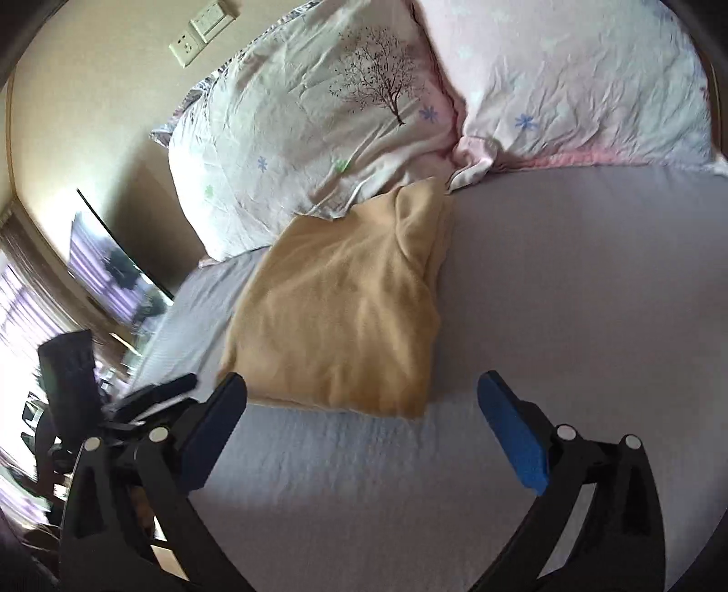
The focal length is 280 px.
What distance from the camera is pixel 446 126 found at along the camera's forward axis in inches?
11.92

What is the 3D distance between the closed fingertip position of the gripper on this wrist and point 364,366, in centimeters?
4.4

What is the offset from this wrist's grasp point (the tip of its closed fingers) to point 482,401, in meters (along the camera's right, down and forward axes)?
(0.050, 0.007, -0.024)

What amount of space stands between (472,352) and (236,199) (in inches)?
15.81

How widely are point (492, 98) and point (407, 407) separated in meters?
0.319

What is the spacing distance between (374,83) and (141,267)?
0.969 meters

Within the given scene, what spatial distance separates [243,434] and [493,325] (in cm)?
23.8

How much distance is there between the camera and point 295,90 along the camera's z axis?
0.279 metres

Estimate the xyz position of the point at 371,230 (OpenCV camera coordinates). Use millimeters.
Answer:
(9, -65, 268)

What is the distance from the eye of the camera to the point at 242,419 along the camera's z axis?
23.9cm

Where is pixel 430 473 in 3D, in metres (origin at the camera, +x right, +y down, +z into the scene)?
(0.041, 0.106, 0.141)

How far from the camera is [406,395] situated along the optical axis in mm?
149

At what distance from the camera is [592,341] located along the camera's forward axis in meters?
0.137

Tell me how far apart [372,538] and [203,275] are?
0.625 m

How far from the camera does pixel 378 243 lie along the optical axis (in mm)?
231

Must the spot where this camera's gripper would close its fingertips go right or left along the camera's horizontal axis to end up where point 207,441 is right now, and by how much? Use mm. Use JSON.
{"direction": "left", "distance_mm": 52}

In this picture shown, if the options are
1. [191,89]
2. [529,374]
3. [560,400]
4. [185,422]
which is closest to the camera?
[185,422]

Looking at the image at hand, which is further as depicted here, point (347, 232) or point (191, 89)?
point (191, 89)

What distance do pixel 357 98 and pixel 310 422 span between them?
354mm

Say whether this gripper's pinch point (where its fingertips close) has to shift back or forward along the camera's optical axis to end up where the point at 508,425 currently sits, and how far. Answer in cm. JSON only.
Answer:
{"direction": "back", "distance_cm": 4.8}

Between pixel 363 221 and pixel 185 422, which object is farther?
pixel 363 221

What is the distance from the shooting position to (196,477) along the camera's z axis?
60 mm

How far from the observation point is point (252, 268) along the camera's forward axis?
1.465ft

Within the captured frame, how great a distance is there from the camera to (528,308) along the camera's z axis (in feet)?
0.584

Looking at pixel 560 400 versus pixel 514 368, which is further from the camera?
pixel 514 368

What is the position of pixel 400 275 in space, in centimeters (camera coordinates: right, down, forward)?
(2.6, -1.5, 18.6)

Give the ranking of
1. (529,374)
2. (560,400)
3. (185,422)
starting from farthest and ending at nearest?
(529,374)
(560,400)
(185,422)
